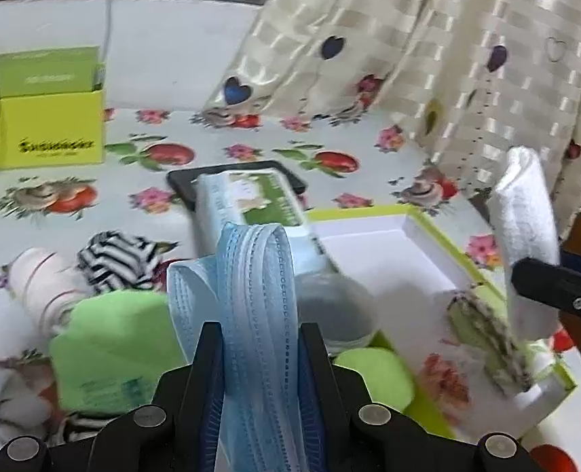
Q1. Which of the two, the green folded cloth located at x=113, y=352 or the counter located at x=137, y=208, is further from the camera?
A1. The counter.

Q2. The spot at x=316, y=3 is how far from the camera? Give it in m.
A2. 0.577 m.

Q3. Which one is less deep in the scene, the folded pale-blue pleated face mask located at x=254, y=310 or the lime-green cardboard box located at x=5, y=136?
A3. The folded pale-blue pleated face mask.

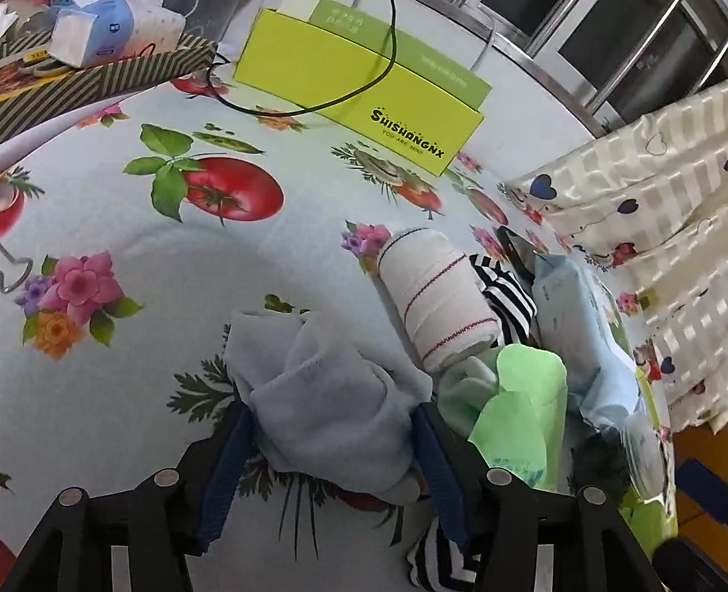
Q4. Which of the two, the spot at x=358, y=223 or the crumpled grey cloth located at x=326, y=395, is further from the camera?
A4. The spot at x=358, y=223.

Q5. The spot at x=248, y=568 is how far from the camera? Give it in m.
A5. 0.085 m.

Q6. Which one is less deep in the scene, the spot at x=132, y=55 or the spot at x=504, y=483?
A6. The spot at x=504, y=483.

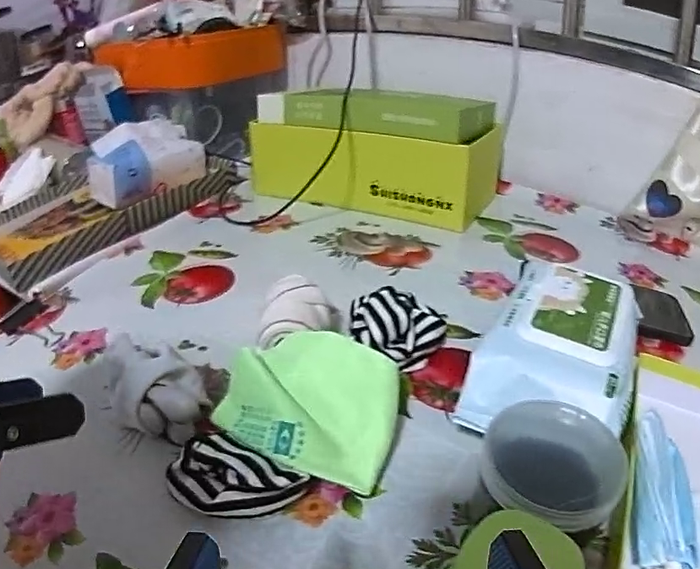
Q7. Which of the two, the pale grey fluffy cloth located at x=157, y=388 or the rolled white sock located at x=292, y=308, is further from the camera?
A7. The rolled white sock.

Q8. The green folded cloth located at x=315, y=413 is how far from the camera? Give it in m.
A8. 0.270 m.

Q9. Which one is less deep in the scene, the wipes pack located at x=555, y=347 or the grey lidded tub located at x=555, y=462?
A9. The grey lidded tub.

